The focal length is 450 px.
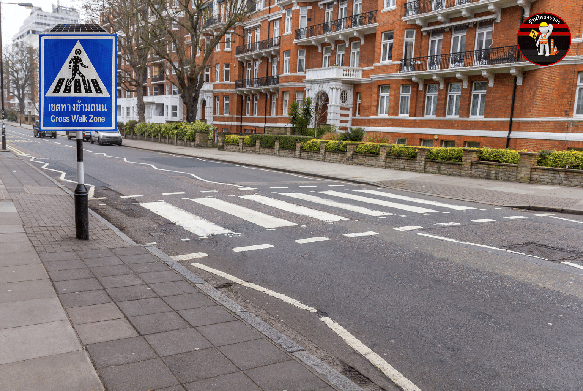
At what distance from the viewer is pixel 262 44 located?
147ft

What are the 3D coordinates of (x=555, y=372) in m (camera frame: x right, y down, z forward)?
(2.17, 1.46, 3.74)

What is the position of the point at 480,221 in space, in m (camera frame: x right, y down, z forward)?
(4.20, 0.58, 10.05)

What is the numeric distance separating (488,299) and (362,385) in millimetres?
2588

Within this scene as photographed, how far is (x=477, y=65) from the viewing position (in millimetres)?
25594

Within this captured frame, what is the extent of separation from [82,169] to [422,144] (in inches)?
1013

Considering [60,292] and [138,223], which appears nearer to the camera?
[60,292]

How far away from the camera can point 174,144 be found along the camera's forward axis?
40.1 m

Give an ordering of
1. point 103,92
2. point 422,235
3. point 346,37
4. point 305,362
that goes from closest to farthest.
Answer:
1. point 305,362
2. point 103,92
3. point 422,235
4. point 346,37

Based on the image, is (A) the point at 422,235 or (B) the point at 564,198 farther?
(B) the point at 564,198

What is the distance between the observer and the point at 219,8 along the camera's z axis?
50.2m

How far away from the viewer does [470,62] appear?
86.3 feet

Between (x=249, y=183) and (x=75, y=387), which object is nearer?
(x=75, y=387)

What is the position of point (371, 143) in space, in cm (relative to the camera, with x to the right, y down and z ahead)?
(404, -262, 2302)

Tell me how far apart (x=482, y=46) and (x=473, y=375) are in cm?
2657

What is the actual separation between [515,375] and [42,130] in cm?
635

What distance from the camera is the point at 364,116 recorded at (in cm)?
3353

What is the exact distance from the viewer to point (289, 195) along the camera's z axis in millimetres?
12859

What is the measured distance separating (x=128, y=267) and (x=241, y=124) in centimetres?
4427

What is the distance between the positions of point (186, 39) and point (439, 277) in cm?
5674

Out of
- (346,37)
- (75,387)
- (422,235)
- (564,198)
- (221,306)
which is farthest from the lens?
(346,37)

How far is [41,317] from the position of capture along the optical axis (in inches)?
160

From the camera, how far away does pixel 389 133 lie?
3095cm
